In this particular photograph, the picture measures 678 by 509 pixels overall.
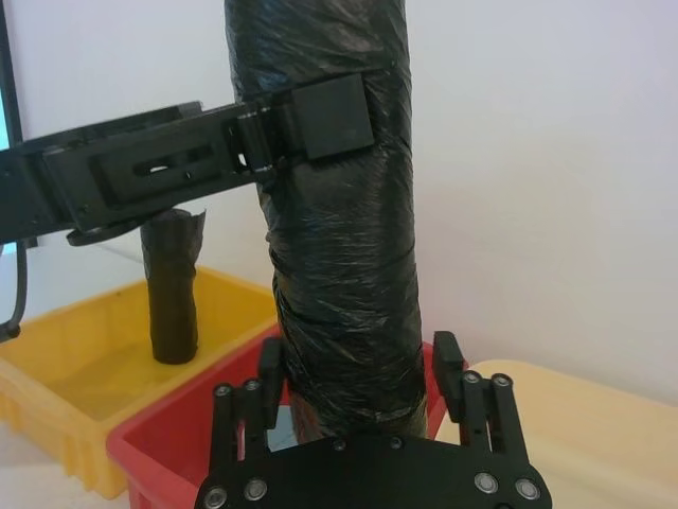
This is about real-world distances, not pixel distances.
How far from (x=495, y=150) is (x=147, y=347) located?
0.41m

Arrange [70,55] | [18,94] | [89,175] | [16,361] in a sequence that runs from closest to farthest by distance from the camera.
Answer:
[89,175]
[16,361]
[70,55]
[18,94]

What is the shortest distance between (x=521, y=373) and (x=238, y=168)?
1.106 feet

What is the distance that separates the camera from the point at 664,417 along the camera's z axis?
0.32m

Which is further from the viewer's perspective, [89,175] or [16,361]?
[16,361]

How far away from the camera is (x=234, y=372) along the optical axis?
0.35 meters

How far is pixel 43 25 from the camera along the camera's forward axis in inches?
25.09

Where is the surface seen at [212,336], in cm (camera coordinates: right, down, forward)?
(-14.7, 9.7, 49.5)

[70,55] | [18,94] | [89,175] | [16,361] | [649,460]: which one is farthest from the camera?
[18,94]

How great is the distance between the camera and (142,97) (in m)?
0.58

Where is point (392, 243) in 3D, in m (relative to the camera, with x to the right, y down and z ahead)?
(0.017, -0.003, 0.123)

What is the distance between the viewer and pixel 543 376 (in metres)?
0.35

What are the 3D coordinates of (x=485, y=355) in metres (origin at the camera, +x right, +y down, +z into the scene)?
(0.149, 0.100, 0.413)

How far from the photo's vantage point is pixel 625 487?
1.089 ft

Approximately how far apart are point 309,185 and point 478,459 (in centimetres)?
8.5

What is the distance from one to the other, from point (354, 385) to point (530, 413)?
11.60 inches

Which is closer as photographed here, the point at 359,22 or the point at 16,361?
the point at 359,22

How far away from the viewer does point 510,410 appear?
0.444 feet

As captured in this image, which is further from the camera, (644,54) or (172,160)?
(644,54)

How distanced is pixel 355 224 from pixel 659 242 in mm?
310

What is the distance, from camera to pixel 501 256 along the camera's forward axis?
37.8 centimetres

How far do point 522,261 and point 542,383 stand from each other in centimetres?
10.6

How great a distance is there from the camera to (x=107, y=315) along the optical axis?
1.442 ft
